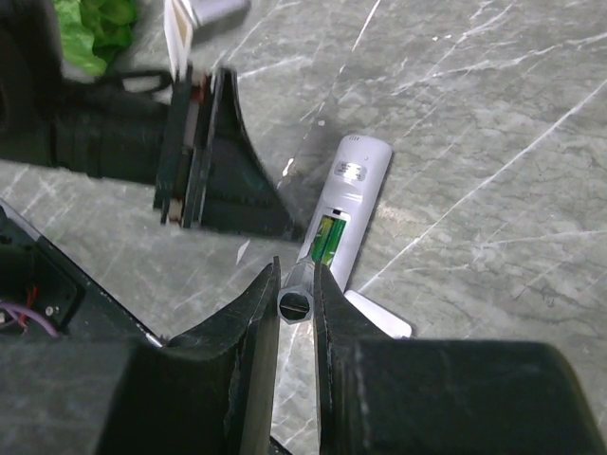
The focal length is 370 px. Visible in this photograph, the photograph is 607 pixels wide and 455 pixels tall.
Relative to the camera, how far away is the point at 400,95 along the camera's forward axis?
322 mm

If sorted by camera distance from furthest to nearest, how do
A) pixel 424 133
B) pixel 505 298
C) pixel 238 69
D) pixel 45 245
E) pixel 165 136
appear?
pixel 45 245
pixel 238 69
pixel 424 133
pixel 505 298
pixel 165 136

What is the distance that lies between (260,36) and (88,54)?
0.212m

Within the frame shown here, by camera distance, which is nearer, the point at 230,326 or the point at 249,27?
the point at 230,326

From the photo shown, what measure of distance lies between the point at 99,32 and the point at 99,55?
0.026 metres

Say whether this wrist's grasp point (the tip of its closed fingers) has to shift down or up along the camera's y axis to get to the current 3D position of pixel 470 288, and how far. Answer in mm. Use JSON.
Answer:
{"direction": "down", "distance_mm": 27}

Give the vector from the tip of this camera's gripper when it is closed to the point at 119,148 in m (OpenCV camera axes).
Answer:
(-0.104, -0.063, 0.062)

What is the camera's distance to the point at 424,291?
11.03 inches

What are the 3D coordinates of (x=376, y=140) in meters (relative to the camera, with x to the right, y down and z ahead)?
(0.053, -0.069, 0.304)

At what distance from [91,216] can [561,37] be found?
493mm

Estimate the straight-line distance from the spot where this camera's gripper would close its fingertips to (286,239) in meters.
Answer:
0.112

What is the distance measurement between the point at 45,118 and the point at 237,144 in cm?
10.2

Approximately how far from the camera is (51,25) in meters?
0.162

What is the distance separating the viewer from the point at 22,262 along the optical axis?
1.392ft

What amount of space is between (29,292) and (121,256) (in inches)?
5.12

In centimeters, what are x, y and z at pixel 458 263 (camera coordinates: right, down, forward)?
(11.0, 2.8, 27.5)

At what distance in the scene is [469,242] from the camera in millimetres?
276

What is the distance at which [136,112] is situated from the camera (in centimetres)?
21.5

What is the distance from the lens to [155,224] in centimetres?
39.5

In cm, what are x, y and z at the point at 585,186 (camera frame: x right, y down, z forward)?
(19.1, -2.7, 25.6)

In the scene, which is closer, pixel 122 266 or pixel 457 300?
pixel 457 300

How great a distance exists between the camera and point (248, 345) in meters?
0.073

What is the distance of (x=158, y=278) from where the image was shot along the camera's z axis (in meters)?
0.377

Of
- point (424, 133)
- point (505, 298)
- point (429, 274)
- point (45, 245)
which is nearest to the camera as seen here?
point (505, 298)

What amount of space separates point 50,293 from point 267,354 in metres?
0.433

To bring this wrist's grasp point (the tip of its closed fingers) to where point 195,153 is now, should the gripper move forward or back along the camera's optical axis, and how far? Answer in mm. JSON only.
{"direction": "forward", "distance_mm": 67}

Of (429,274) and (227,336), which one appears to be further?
(429,274)
